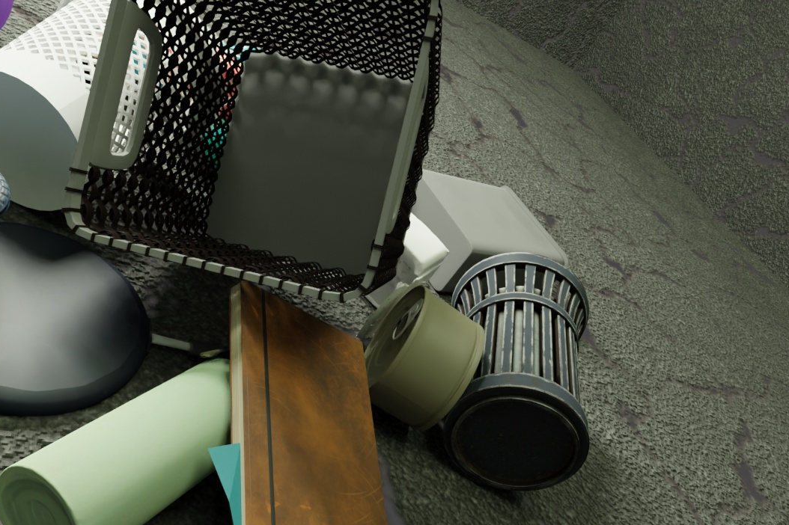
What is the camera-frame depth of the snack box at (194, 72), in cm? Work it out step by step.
Edges: (154, 129), (252, 45)
Real size parallel to the image plane ≈ 16.9 cm
Size in pixels = √((252 − 154)² + (129 − 45)²) = 129 px
Focal length ≈ 690 px
Distance = focal length × real size ÷ size in pixels = 690 × 16.9 ÷ 129 = 90.4 cm
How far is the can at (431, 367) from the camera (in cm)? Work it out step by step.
Edges: (454, 308), (381, 409)
Real size parallel to the image plane ≈ 12.5 cm
Size in pixels = √((454 − 381)² + (409 − 308)²) = 125 px
Distance = focal length × real size ÷ size in pixels = 690 × 12.5 ÷ 125 = 69.0 cm
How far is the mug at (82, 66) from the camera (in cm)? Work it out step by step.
Edges: (37, 50), (144, 72)
Real size parallel to the image plane ≈ 13.1 cm
Size in pixels = √((144 − 37)² + (72 − 50)²) = 109 px
Distance = focal length × real size ÷ size in pixels = 690 × 13.1 ÷ 109 = 82.9 cm
